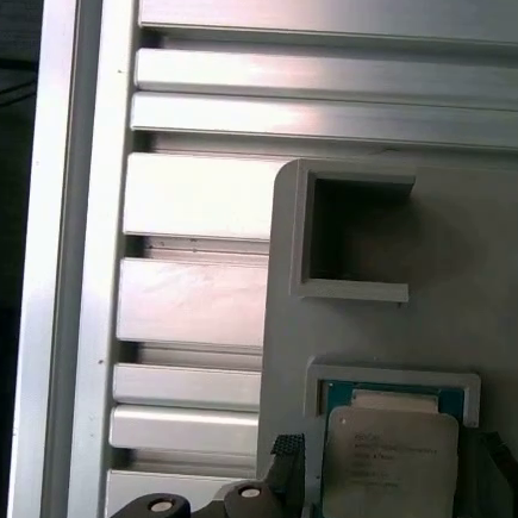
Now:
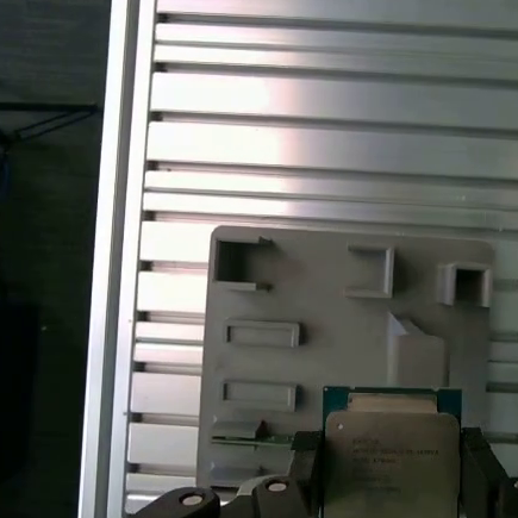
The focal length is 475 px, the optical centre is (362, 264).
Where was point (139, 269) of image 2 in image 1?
[121, 254]
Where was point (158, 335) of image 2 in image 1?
[160, 392]
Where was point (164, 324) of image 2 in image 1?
[173, 370]
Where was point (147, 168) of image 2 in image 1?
[139, 44]
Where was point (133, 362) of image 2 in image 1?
[107, 449]
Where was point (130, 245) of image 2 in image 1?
[102, 203]
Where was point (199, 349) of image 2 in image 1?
[246, 424]
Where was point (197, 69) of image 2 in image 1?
out of view
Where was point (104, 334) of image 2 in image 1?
[44, 389]
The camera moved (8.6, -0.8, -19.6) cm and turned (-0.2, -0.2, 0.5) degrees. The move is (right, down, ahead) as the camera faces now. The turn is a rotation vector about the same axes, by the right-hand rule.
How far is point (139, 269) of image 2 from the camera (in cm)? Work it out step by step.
Same point in image 1: (121, 254)
Lens distortion: small
Without the rotation = (121, 254) rotated by (0.2, 0.2, -0.5) degrees = (123, 254)
Disparity in x = 123 − 139 = -16 px
Pixels from centre = 123 − 362 = -239 px
Depth = (focal length × move right − pixels from centre × move ahead) ÷ disparity = (475 × 8.6 − (-239) × (-19.6)) ÷ (-16) = (4085 − 4684.4) ÷ (-16) = -599.4 ÷ (-16) = 37.5 cm
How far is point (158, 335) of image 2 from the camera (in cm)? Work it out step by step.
Same point in image 1: (160, 392)
Lens distortion: small
Without the rotation = (160, 392) rotated by (0.2, 0.2, -0.5) degrees = (163, 392)
Disparity in y = 392 − 335 = 57 px
Pixels from centre = 392 − 264 = 128 px
Depth = (focal length × move down − pixels from centre × move ahead) ÷ disparity = (475 × (-0.8) − 128 × (-19.6)) ÷ 57 = (-380 − (-2508.8)) ÷ 57 = 2128.8 ÷ 57 = 37.3 cm
